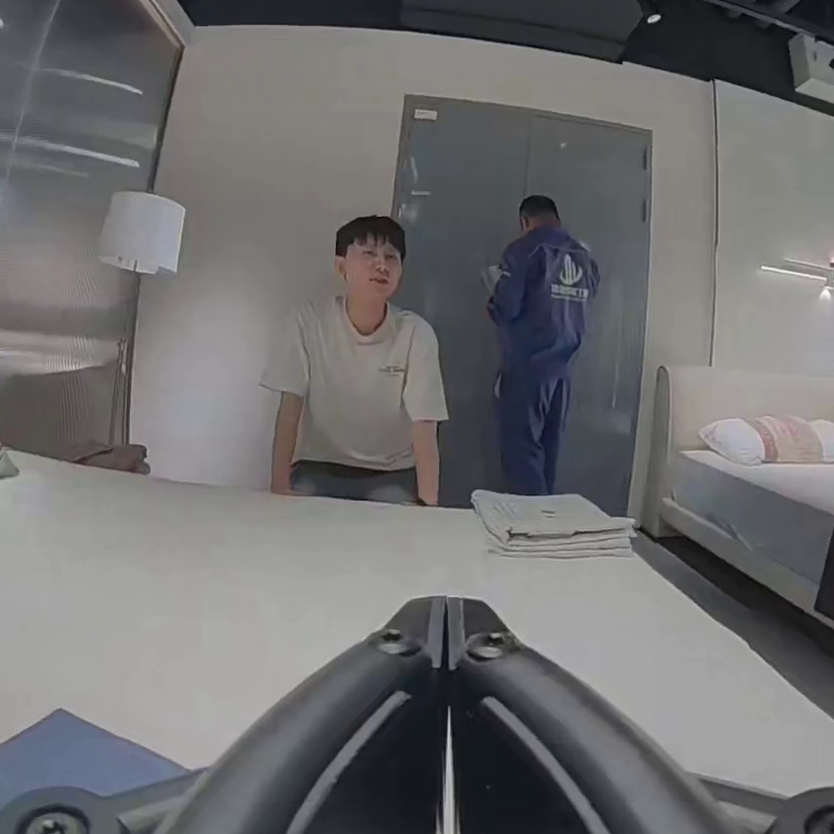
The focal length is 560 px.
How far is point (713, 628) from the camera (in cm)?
71.2
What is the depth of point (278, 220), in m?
2.79
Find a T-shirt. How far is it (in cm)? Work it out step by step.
Location: (366, 386)
Edge pixels: (264, 371), (442, 392)
Apparent size = √((442 − 264)² + (392 − 371)²) = 179 px
True size ≈ 48.9 cm
Distance from the camera = focal length × true size ÷ apparent size = 560 × 48.9 ÷ 179 = 153.0 cm
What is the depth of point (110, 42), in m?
2.02
